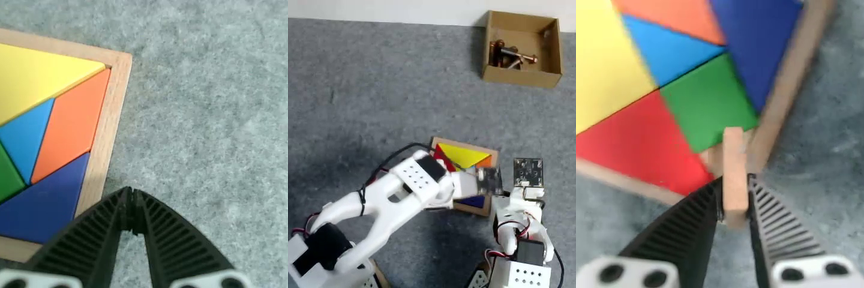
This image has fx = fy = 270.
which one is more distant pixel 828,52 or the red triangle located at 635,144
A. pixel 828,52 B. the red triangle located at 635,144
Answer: B
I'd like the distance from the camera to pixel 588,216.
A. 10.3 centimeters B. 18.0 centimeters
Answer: B
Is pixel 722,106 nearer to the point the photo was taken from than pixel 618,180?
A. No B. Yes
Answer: B
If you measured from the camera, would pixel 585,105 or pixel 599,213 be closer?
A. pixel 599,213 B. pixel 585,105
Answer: B
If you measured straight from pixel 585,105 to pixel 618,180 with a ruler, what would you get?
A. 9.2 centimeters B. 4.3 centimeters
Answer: B
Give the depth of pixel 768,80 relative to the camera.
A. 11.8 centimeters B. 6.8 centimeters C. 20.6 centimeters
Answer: A
